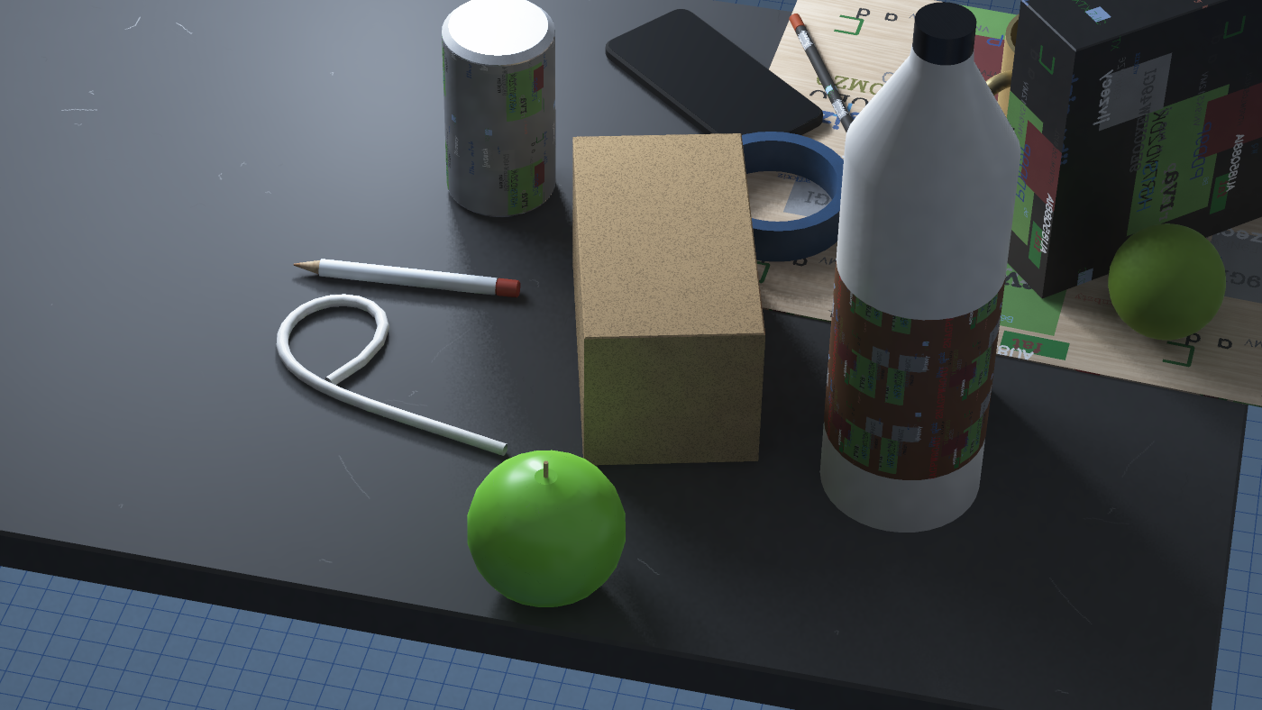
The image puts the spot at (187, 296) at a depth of 6.0 feet.
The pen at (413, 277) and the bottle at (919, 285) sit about 1.2 feet from each other.
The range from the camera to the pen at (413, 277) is 6.0 feet.
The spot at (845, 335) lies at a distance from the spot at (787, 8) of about 6.7 feet.
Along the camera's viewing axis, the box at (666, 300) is 5.6 feet out.
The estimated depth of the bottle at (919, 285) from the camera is 5.2 feet.
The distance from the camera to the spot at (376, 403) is 5.8 feet.
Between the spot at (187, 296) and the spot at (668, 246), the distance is 1.0 feet.
